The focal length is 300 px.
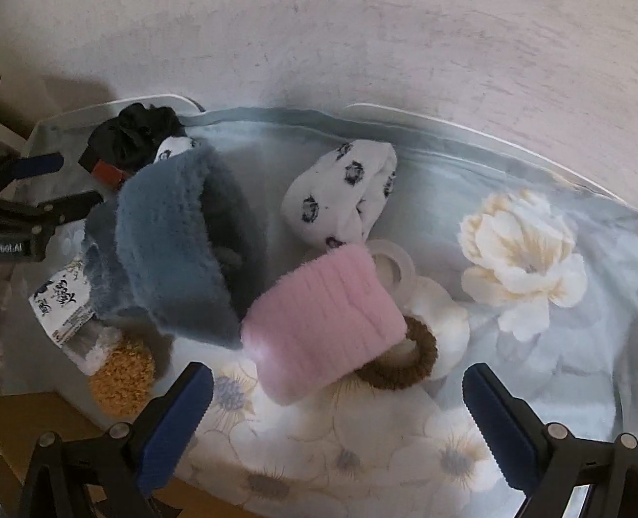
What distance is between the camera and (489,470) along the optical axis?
127 mm

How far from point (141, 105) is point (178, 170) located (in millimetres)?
112

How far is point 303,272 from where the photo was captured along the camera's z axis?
127mm

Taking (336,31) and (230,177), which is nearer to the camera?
(336,31)

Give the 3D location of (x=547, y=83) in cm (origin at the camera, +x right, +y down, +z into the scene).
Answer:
(9.7, -8.0, 8.6)

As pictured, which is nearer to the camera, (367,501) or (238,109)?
(367,501)

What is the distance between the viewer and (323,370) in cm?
12.1

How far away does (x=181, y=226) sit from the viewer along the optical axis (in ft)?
0.353

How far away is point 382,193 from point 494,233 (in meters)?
0.076

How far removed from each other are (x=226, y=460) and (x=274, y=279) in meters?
0.118

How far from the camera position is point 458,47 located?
0.093 metres

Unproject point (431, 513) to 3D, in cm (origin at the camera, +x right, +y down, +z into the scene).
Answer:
(6.7, 15.5, 12.5)

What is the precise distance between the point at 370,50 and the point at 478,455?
0.223 metres

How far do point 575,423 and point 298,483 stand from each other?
18.7 centimetres

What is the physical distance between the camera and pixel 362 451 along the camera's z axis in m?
0.143

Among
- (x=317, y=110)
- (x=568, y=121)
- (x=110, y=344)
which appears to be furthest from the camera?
(x=317, y=110)

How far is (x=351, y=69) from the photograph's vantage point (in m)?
0.128

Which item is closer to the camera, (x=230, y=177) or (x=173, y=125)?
(x=230, y=177)

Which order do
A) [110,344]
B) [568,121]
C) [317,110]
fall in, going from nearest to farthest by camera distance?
[568,121] → [110,344] → [317,110]

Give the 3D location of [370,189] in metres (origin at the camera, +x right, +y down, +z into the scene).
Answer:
(0.025, -0.034, 0.143)

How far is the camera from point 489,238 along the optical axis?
0.523 ft

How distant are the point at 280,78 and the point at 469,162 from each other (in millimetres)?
119

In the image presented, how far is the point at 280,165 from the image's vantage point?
0.185m
